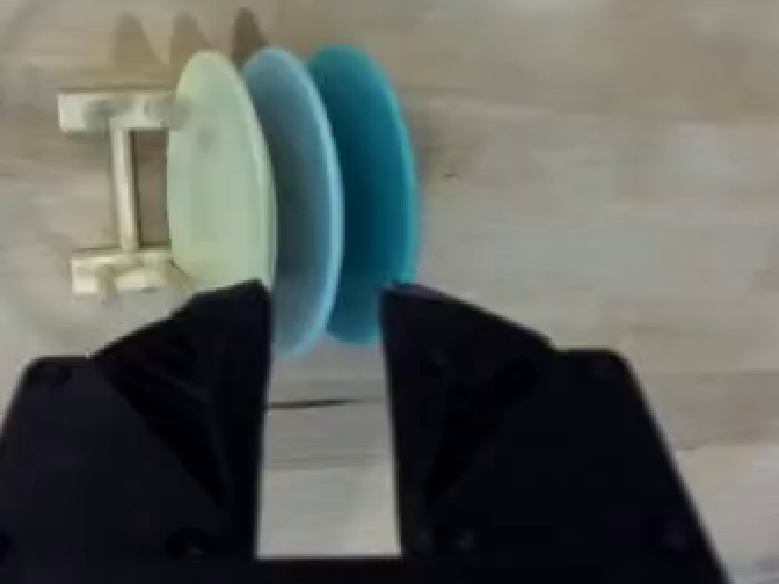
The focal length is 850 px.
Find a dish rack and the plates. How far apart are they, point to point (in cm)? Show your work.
Dish rack: at (124, 188), depth ≈ 35.6 cm
Plates: at (288, 188), depth ≈ 28.9 cm
Gap in the image plane ≈ 7.2 cm
Depth gap = 35.6 - 28.9 = 6.7 cm
Distance = sqrt(gap in the image plane^2 + depth gap^2) = sqrt(7.2^2 + 6.7^2) = 9.8 cm
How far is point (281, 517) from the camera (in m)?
0.417
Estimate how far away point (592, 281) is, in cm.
44.0
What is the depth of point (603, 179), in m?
0.430
